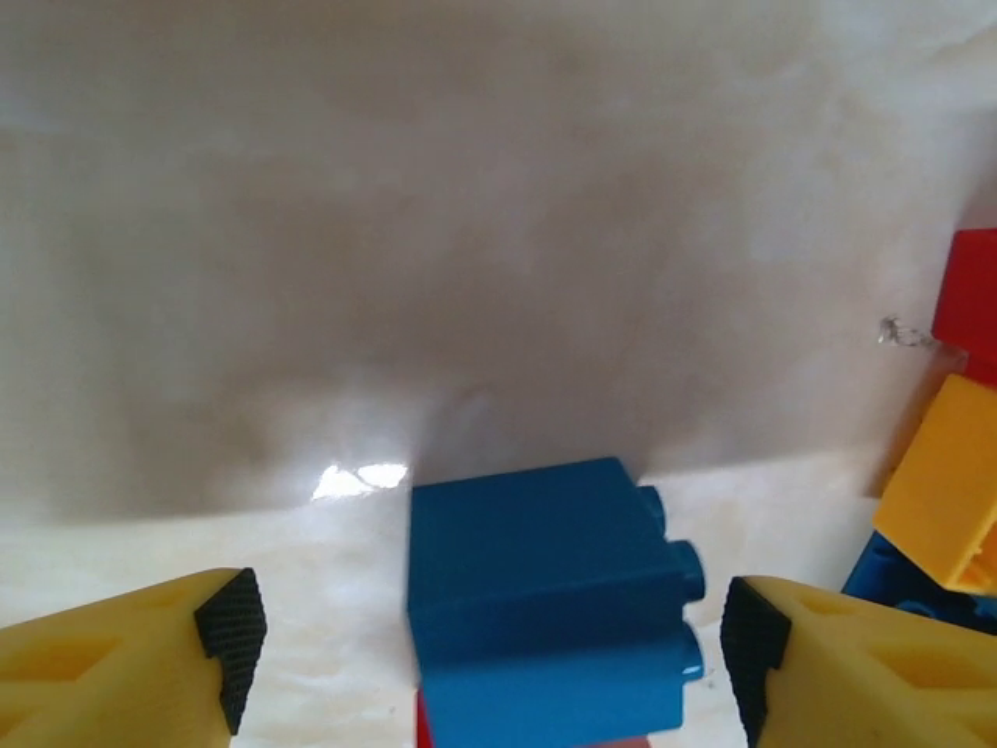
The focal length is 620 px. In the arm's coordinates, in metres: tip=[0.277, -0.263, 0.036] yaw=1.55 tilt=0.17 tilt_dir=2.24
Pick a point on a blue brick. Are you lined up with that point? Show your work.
Blue brick: at (546, 599)
Going straight down, the gripper lands at: (493, 602)
Error right in the picture ≈ 0.006 m
Error up in the picture ≈ 0.009 m
Picture right, in the arm's axes = (cos(yaw), sin(yaw)) = (cos(1.55), sin(1.55)) = (0.021, 1.000)
Picture up, in the arm's axes = (-sin(yaw), cos(yaw)) = (-1.000, 0.021)
Move = error right × picture right + error up × picture up = 0.006 × (0.021, 1.000) + 0.009 × (-1.000, 0.021) = (-0.009, 0.006) m
New position = tip + move = (0.277, -0.263) + (-0.009, 0.006) = (0.268, -0.257) m
Length of the move = √((-0.009)² + 0.006²) = 0.011 m
Lined up (within 0.02 m)? 0.011 < 0.02, so yes
